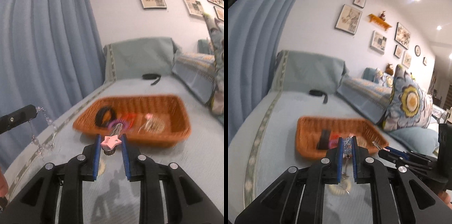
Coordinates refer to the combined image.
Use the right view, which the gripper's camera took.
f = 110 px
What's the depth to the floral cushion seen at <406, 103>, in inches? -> Around 19 in.
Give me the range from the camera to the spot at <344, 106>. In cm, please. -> Roughly 85 cm.
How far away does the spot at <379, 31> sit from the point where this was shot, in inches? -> I'd say 50 in.
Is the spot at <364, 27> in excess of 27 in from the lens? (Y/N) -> Y
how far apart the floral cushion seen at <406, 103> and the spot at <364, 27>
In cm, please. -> Somewhere around 140 cm.
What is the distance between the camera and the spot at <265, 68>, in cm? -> 78 cm or so.
